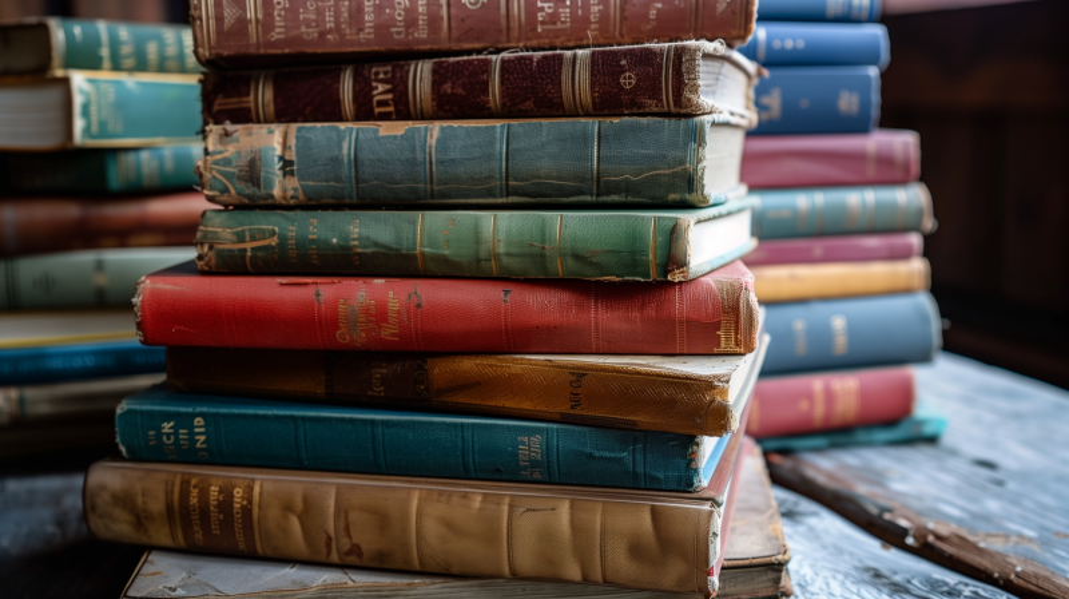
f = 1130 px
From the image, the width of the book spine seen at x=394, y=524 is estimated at 2.9 cm.
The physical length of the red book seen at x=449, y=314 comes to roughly 21.1 cm.
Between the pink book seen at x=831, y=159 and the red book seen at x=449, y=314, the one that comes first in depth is the red book.
